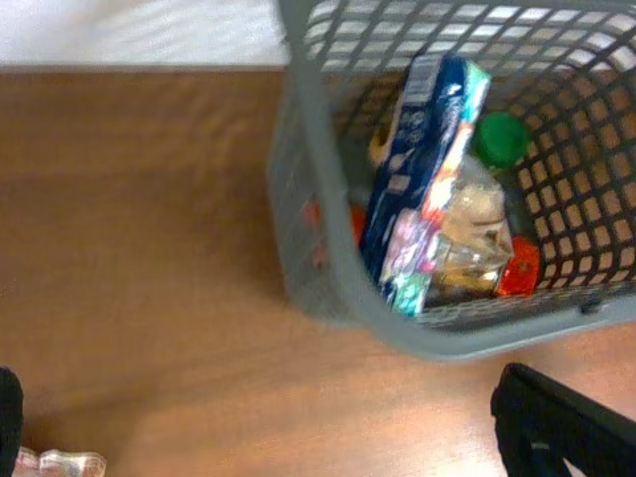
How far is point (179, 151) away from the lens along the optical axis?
1.715ft

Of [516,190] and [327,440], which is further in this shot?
[516,190]

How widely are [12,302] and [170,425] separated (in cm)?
21.0

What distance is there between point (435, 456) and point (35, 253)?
0.510 metres

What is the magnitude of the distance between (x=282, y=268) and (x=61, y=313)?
0.248 m

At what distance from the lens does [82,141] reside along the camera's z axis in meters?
0.487

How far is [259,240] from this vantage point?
0.523 metres

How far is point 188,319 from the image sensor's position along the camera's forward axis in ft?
1.543

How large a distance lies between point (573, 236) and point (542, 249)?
0.154 ft

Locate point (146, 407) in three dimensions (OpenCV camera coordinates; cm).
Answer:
(-18.0, 17.7, 43.2)

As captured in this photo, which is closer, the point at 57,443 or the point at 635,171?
the point at 57,443

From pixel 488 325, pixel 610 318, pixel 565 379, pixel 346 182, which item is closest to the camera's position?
pixel 488 325

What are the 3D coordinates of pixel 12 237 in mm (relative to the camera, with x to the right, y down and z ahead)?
(-332, -1, 434)

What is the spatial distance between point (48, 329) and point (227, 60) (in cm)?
39.8

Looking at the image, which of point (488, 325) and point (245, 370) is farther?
point (245, 370)

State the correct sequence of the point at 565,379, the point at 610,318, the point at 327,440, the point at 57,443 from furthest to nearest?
the point at 565,379
the point at 327,440
the point at 57,443
the point at 610,318

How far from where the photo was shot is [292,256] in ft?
1.436

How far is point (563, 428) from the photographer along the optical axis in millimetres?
79

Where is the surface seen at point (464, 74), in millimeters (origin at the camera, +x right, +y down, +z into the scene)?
(142, -161, 437)

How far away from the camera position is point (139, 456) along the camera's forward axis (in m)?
0.417

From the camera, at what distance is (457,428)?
535 millimetres

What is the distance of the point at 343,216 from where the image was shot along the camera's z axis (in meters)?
0.250

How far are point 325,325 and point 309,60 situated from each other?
32.5 centimetres
